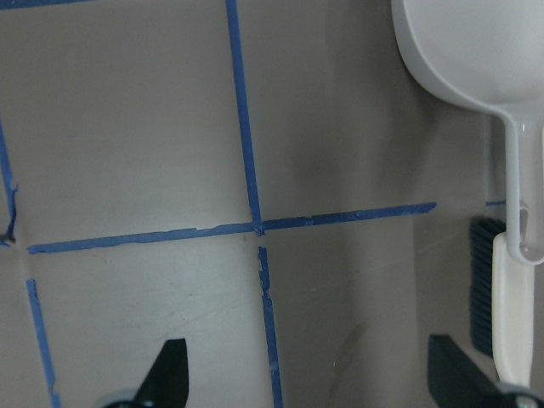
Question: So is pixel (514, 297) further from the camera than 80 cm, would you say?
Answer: no

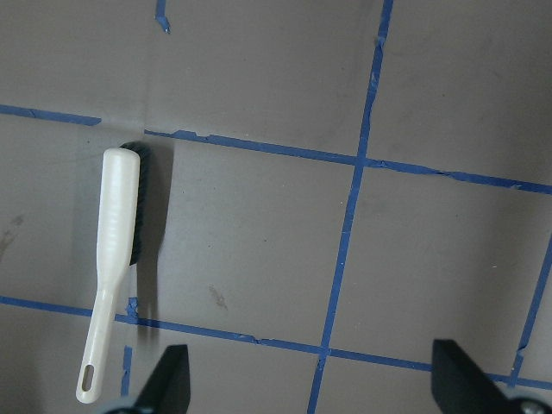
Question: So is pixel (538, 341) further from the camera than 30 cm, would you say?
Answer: yes

